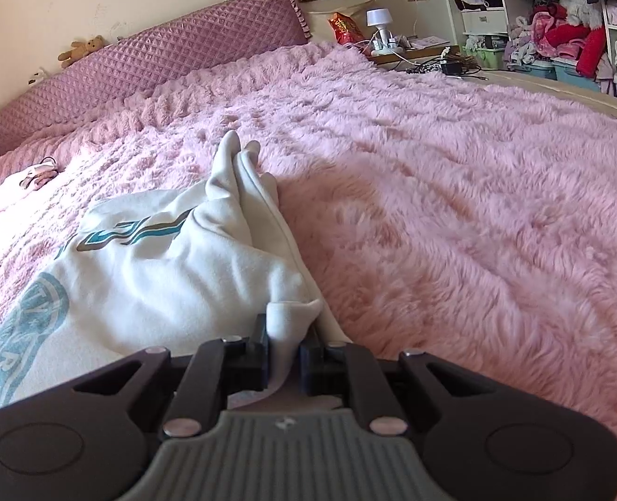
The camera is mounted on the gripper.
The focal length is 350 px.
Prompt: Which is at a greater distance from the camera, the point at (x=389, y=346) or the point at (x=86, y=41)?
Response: The point at (x=86, y=41)

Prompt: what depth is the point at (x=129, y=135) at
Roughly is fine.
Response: 1236 mm

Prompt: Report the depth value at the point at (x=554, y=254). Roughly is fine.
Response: 164 mm

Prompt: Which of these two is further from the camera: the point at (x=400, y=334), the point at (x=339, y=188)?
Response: The point at (x=339, y=188)

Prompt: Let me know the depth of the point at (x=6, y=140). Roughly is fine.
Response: 1470 mm

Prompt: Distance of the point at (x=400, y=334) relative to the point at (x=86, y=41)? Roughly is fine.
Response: 2380 mm

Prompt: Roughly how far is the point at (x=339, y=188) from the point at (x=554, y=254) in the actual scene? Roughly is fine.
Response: 190 mm

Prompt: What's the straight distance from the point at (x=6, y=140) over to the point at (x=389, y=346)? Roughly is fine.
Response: 2395 mm

